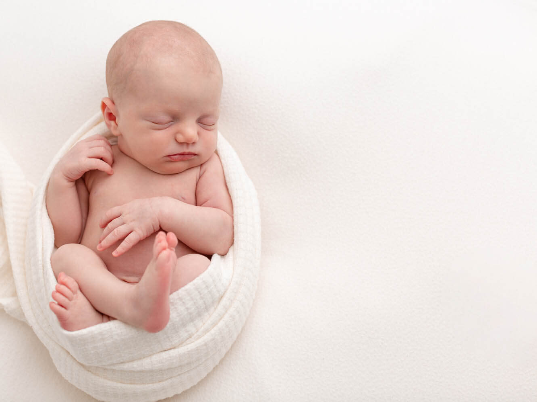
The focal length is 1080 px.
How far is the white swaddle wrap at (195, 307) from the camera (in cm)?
86.3
